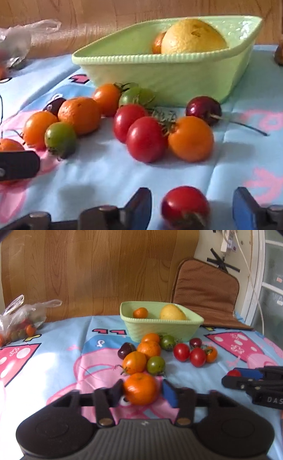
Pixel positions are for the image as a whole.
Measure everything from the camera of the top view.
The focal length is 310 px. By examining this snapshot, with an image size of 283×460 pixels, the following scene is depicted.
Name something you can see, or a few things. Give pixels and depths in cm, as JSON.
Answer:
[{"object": "lone red tomato", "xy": [185, 208], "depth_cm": 14.5}]

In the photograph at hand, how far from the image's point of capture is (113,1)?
1.701ft

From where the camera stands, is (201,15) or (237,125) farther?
(201,15)

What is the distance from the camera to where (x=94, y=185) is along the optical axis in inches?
7.98

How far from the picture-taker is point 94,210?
0.097 m

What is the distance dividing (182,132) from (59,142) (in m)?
0.098

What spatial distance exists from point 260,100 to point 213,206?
0.429 ft

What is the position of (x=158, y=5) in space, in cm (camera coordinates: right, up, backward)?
(2.3, 17.9, -49.2)

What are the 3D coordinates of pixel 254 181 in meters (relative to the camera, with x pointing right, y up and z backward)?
(0.066, -0.039, -0.172)

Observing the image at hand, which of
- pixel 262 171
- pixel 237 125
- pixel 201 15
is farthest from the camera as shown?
pixel 201 15

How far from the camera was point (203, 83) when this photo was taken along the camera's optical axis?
24.7 cm

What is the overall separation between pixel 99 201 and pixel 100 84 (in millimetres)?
141

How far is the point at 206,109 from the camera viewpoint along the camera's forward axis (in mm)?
229

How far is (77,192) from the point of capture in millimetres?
200

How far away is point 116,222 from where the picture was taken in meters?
0.098

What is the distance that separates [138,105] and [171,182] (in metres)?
0.074

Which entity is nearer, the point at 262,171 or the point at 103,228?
the point at 103,228

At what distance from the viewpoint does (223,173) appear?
186 millimetres
